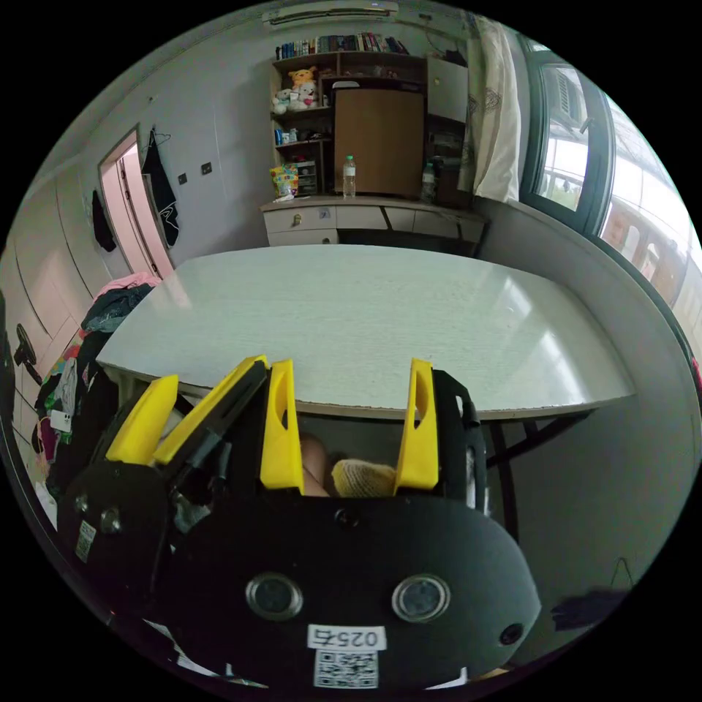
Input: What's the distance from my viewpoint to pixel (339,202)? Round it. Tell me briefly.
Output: The camera is separated from pixel (339,202) by 1.00 m.
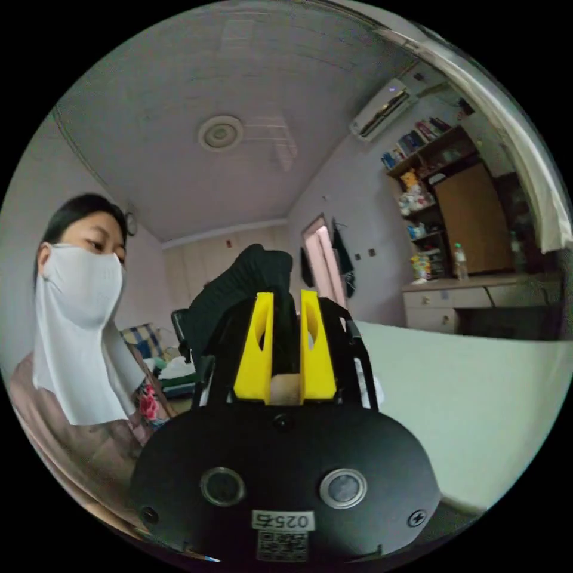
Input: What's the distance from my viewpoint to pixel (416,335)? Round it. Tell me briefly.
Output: The camera is separated from pixel (416,335) by 0.51 m.
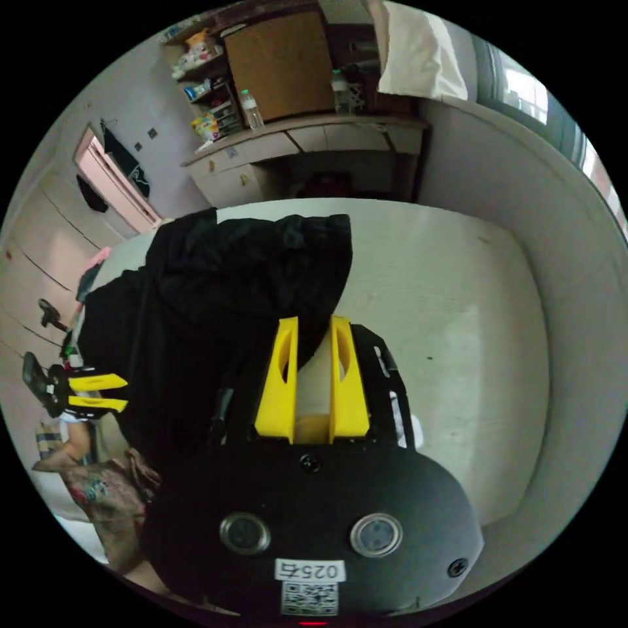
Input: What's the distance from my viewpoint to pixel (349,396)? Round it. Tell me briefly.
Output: The camera is separated from pixel (349,396) by 0.07 m.
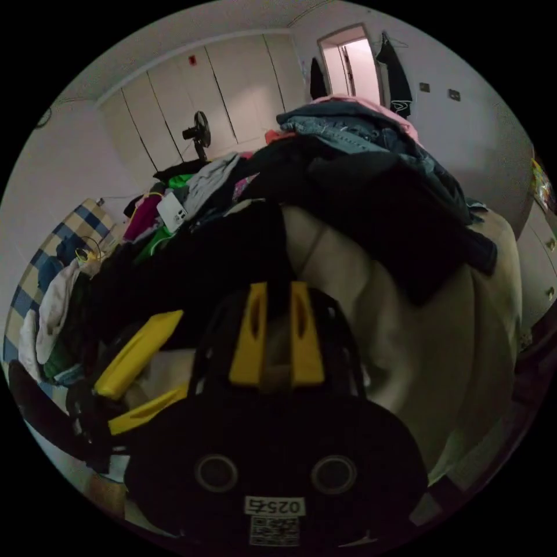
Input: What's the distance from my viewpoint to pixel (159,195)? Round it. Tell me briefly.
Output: The camera is separated from pixel (159,195) by 0.42 m.
